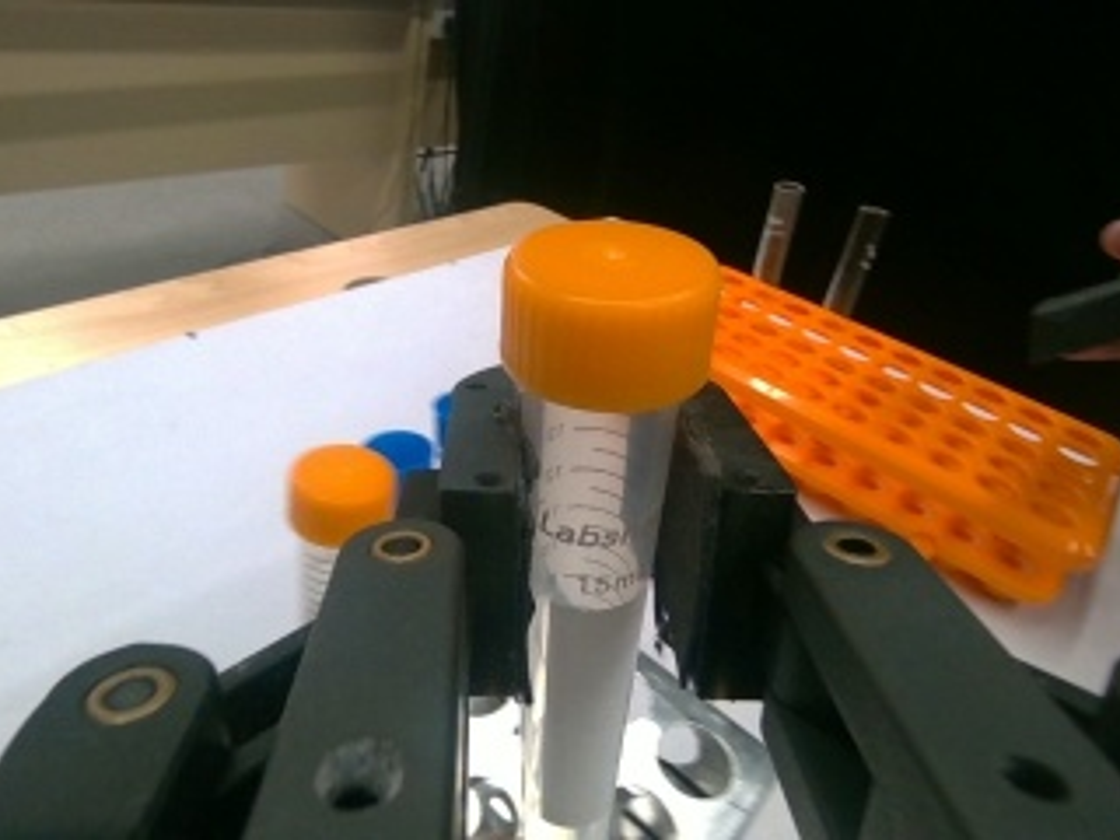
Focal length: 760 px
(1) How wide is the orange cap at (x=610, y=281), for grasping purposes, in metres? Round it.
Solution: 0.02 m
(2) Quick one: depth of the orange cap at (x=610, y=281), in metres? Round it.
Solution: 0.08 m
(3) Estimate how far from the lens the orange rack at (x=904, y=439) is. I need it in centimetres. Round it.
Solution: 35 cm
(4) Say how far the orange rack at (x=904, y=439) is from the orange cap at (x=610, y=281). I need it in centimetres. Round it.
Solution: 33 cm
